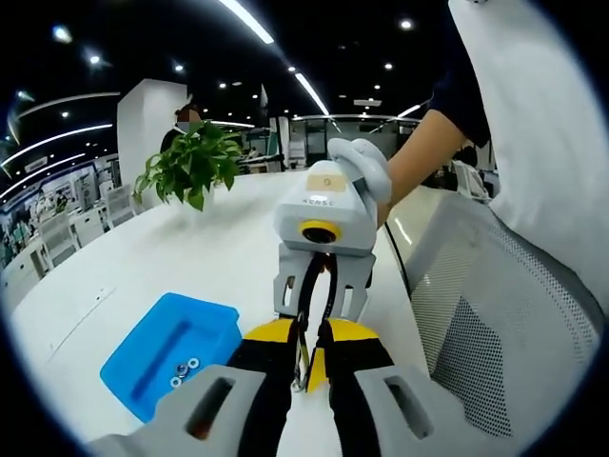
**For this image, determine the depth of the spot at x=293, y=127. Give it in mm.**
Close to 5139 millimeters.

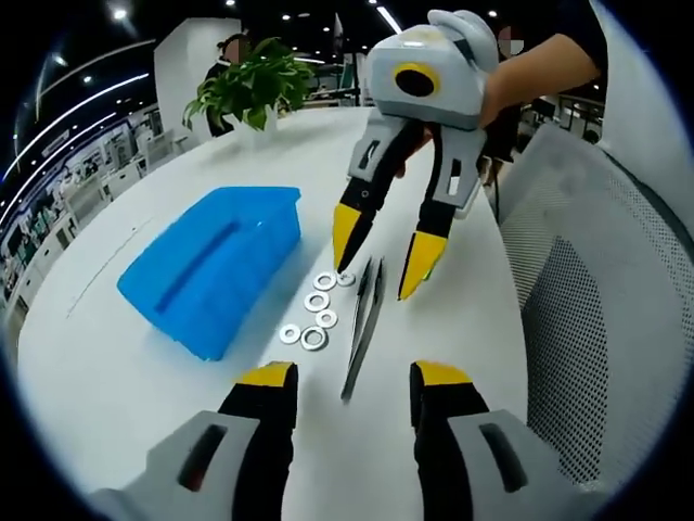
**For this image, determine the depth of the spot at x=337, y=436. Give it in mm.**
Close to 100 millimeters.

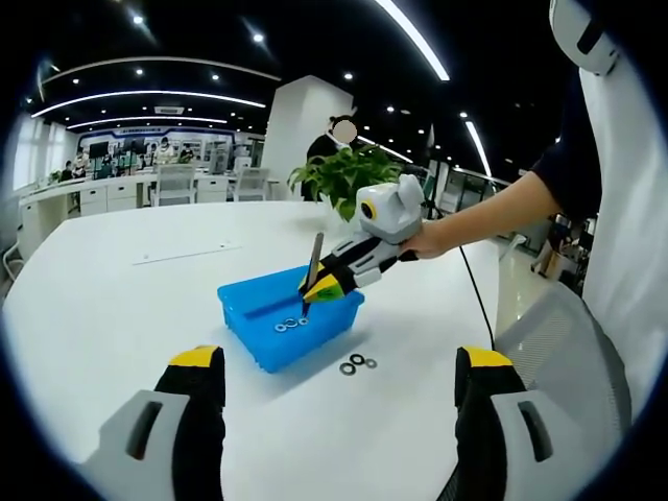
**For this image, determine the depth of the spot at x=323, y=382. Give it in mm.**
Close to 207 millimeters.

